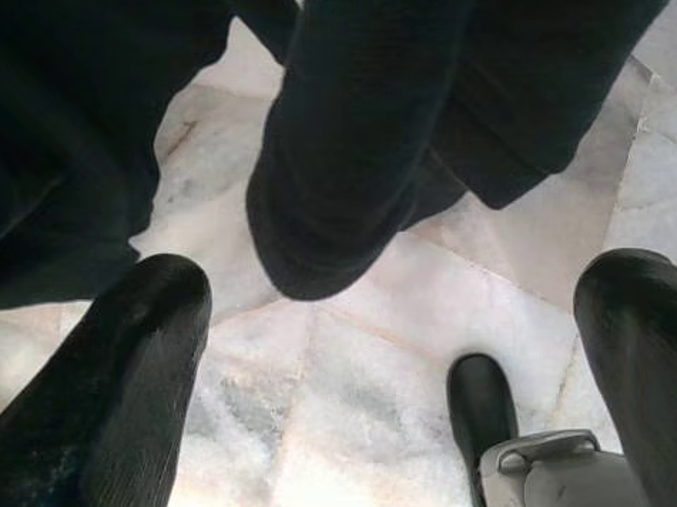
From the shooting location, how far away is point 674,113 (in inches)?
24.27

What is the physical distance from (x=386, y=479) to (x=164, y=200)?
39.9 cm

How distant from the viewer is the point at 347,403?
0.625 meters

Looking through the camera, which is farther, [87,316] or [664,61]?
[664,61]

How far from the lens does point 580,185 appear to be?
61.9 centimetres

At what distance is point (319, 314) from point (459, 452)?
0.688ft

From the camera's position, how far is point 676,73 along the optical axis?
2.038ft

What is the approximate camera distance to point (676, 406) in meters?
0.072

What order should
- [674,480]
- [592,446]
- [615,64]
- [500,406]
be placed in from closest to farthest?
[674,480], [615,64], [592,446], [500,406]

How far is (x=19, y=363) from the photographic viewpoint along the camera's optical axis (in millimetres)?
672

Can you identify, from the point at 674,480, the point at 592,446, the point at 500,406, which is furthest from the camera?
the point at 500,406

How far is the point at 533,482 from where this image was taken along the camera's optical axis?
32.6 cm

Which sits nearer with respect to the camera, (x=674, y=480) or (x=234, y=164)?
(x=674, y=480)

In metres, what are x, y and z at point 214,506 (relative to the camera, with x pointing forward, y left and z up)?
(0.632, 0.136, -0.279)

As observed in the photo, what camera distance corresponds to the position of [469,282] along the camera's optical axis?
62.2cm

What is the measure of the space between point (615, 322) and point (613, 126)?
2.007 feet

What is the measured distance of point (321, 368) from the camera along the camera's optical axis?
633 millimetres

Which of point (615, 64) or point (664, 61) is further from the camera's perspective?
point (664, 61)

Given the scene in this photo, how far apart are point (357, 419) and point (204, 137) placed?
0.364 metres

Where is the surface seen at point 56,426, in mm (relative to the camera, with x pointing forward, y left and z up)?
(60, 29, -18)

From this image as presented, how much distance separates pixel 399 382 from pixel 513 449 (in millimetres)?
202

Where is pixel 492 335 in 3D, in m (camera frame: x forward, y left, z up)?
(0.614, -0.166, -0.088)

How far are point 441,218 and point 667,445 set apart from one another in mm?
567
